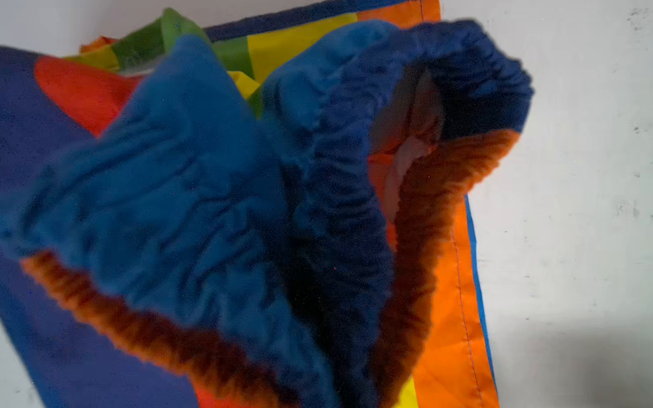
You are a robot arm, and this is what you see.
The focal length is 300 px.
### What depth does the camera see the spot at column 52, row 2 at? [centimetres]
~20.3 centimetres

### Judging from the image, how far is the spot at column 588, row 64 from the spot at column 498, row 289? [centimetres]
~15.0 centimetres

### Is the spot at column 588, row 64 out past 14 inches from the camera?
no

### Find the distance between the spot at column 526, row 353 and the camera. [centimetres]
~20.2 centimetres

